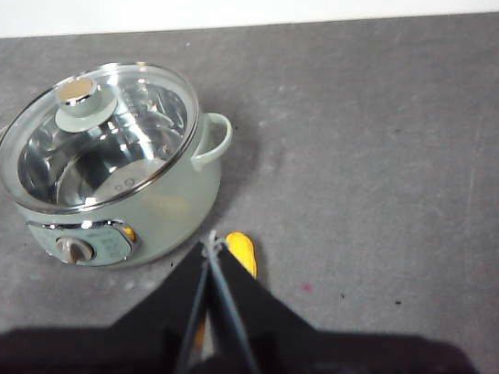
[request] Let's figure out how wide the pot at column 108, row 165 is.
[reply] To fit around the pot at column 108, row 165, the fingers should spread 8.6 in.
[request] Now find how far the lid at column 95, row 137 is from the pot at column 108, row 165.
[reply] As the crow flies, the pot at column 108, row 165 to the lid at column 95, row 137 is 1.8 in.
